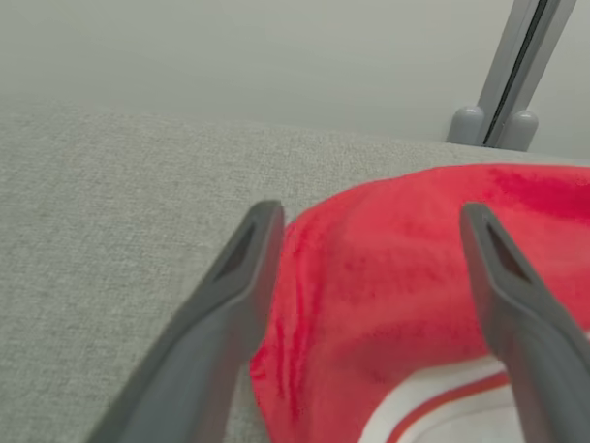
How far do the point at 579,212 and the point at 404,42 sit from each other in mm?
375

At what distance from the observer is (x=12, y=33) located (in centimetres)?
56.3

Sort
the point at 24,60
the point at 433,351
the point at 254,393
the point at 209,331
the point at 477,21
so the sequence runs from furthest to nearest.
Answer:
the point at 24,60 > the point at 477,21 > the point at 254,393 > the point at 433,351 > the point at 209,331

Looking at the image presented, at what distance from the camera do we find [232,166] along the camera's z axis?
26.6cm

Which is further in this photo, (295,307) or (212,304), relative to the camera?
(295,307)

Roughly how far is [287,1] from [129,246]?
377mm

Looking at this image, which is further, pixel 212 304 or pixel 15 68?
pixel 15 68

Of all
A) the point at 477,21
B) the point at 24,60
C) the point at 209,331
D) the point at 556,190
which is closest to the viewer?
the point at 209,331

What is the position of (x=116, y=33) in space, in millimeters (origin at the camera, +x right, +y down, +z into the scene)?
(-195, -209, 550)

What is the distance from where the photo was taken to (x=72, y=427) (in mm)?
165

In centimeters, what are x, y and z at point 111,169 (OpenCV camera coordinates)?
(-9.1, -2.7, 26.0)

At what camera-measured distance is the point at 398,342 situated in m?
0.129

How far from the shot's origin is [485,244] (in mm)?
85

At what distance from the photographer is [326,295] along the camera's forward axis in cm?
15.8

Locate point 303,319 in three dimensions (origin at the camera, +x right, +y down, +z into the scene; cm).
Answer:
(0.3, 3.2, 16.2)

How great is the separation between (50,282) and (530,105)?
1.828ft

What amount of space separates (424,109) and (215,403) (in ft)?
1.823

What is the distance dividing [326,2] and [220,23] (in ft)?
0.393

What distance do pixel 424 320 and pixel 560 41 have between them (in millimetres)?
517

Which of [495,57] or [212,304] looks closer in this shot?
[212,304]

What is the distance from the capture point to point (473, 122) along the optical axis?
0.571m

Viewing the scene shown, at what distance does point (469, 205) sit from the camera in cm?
9.5

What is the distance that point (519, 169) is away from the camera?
200 millimetres
